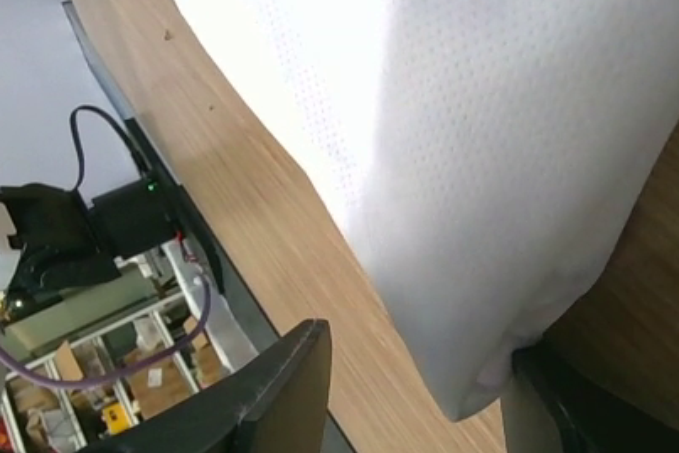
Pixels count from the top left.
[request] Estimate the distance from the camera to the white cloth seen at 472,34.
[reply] The white cloth seen at 472,34 lies at roughly 8.4 cm from the camera.
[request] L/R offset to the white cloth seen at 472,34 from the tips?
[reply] The left/right displacement of the white cloth seen at 472,34 relative to the tool tip is 0.9 cm right.
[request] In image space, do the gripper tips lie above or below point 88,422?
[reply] In the photo, the gripper tips are above point 88,422.
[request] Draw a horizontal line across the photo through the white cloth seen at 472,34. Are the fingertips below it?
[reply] Yes.
